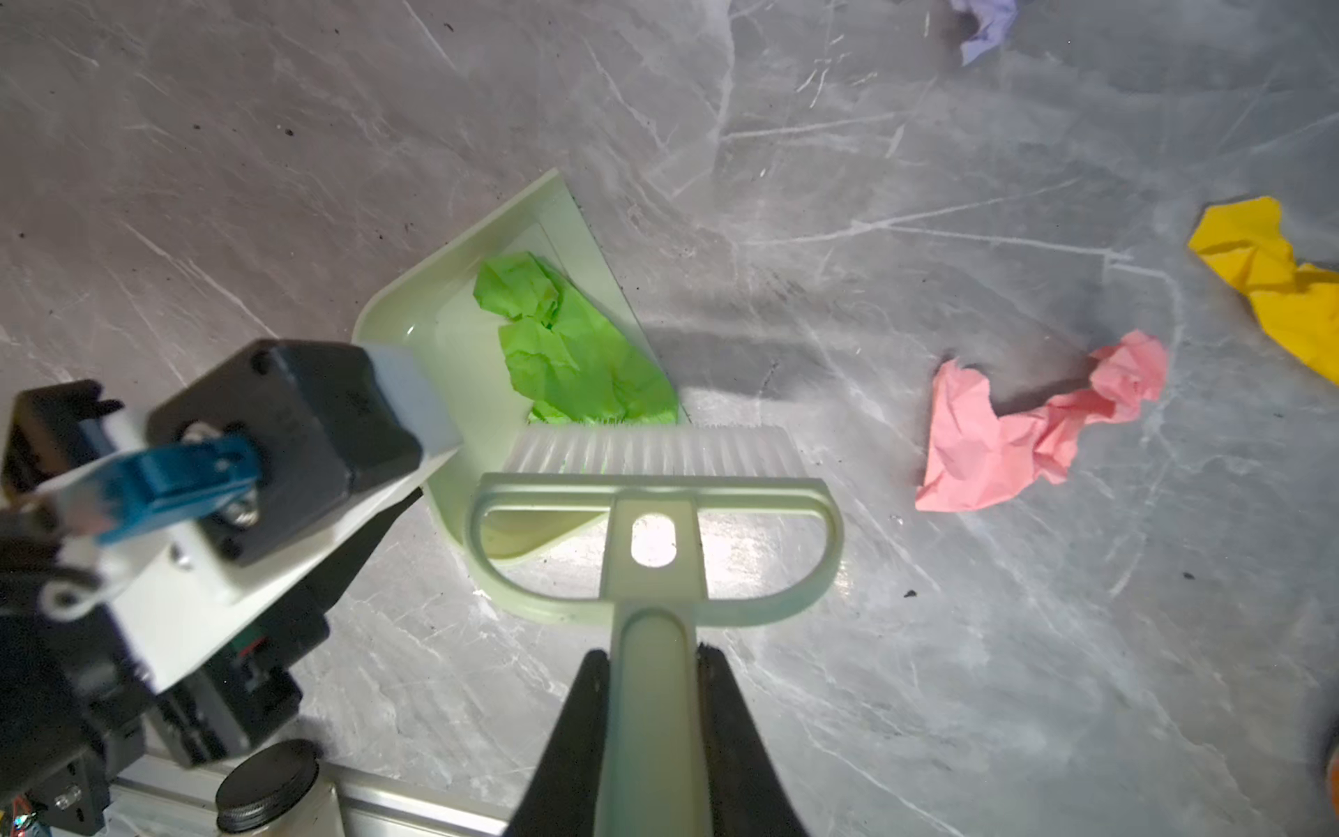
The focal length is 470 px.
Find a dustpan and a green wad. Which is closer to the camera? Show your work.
Dustpan: pixel (425, 315), depth ≈ 21.8 cm
Green wad: pixel (588, 379), depth ≈ 19.7 cm
Comparison: 19.7 < 21.8
Closer to the camera: green wad
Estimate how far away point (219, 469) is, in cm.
7.9
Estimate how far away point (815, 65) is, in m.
0.177
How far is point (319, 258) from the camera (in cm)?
22.2
